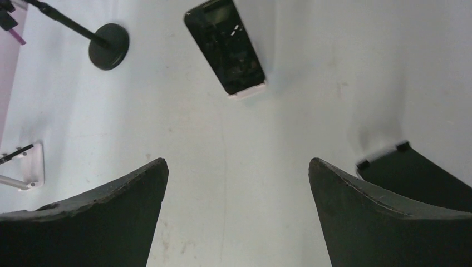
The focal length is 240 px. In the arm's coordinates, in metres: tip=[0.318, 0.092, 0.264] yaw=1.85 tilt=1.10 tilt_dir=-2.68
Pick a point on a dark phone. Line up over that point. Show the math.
Dark phone: at (214, 22)
Where the gripper would land: (293, 172)
Offset right in the picture ≈ -0.073 m
Offset up in the picture ≈ 0.194 m
Picture right, in the arm's axes = (cos(yaw), sin(yaw)) = (cos(1.85), sin(1.85)) = (-0.276, 0.961)
Picture up, in the arm's axes = (-sin(yaw), cos(yaw)) = (-0.961, -0.276)
Move = offset right × picture right + offset up × picture up = -0.073 × (-0.276, 0.961) + 0.194 × (-0.961, -0.276) = (-0.166, -0.124) m
Target = tip + move = (0.318, 0.092) + (-0.166, -0.124) = (0.152, -0.032) m
Length of the move = √((-0.166)² + (-0.124)²) = 0.207 m
Lined up to begin with (within 0.02 m)? 0.207 ≥ 0.02, so no
